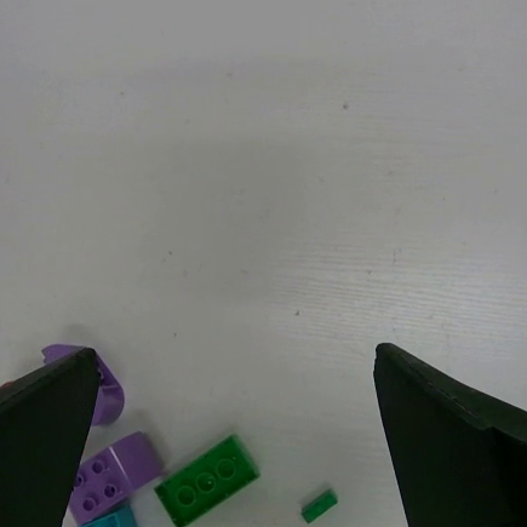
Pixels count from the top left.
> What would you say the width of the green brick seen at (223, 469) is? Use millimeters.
31 millimeters
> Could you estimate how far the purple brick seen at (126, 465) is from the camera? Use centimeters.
29.4 centimeters
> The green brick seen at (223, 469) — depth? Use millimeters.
310 millimeters
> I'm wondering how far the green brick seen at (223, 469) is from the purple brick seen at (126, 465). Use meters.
0.061 meters
